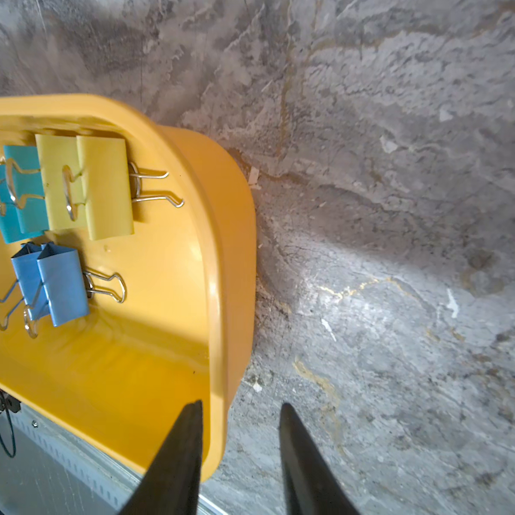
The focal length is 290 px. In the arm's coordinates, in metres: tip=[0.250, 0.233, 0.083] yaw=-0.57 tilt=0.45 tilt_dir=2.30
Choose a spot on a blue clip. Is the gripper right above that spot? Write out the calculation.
Blue clip: pixel (23, 179)
Spot straight below the gripper: (298, 311)
Gap right in the picture ≈ -0.167 m
Gap up in the picture ≈ 0.060 m
Picture right, in the arm's axes = (cos(yaw), sin(yaw)) = (cos(-0.57), sin(-0.57)) = (0.842, -0.540)
Picture up, in the arm's axes = (-sin(yaw), cos(yaw)) = (0.540, 0.842)
Move = gap right × picture right + gap up × picture up = -0.167 × (0.842, -0.540) + 0.060 × (0.540, 0.842) = (-0.108, 0.141) m
New position = tip + move = (0.250, 0.233) + (-0.108, 0.141) = (0.142, 0.374) m
Length of the move = √((-0.108)² + 0.141²) = 0.178 m
Lined up (within 0.02 m)? 0.178 ≥ 0.02, so no
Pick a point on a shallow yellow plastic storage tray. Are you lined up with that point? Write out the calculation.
Shallow yellow plastic storage tray: pixel (109, 372)
Spot straight below the gripper: (298, 311)
Gap right in the picture ≈ -0.118 m
Gap up in the picture ≈ -0.058 m
Picture right, in the arm's axes = (cos(yaw), sin(yaw)) = (cos(-0.57), sin(-0.57)) = (0.842, -0.540)
Picture up, in the arm's axes = (-sin(yaw), cos(yaw)) = (0.540, 0.842)
Move = gap right × picture right + gap up × picture up = -0.118 × (0.842, -0.540) + (-0.058) × (0.540, 0.842) = (-0.131, 0.015) m
New position = tip + move = (0.250, 0.233) + (-0.131, 0.015) = (0.119, 0.248) m
Length of the move = √((-0.131)² + 0.015²) = 0.132 m
Lined up (within 0.02 m)? 0.132 ≥ 0.02, so no
